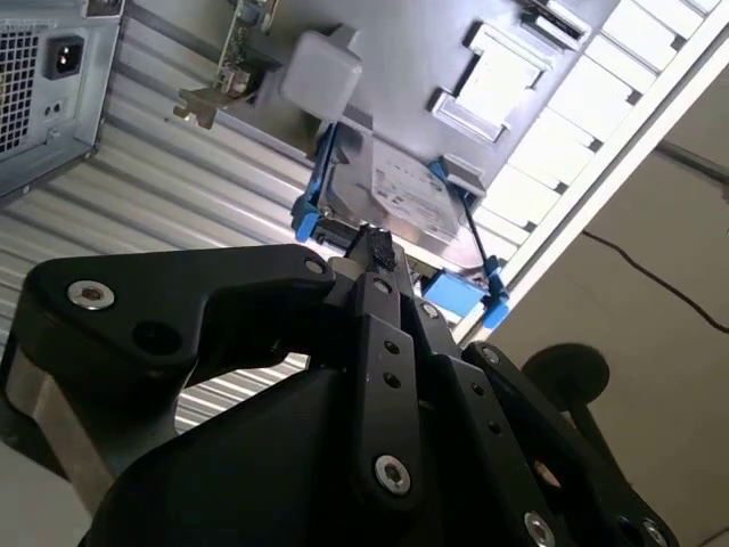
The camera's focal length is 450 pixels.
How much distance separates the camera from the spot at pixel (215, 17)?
30.0 cm
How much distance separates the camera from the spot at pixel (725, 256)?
135.6 cm
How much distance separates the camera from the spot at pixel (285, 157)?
35.0 cm
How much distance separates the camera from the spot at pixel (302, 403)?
7.7 cm
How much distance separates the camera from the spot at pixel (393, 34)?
29.7 cm
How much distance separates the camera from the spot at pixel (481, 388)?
9.2 cm
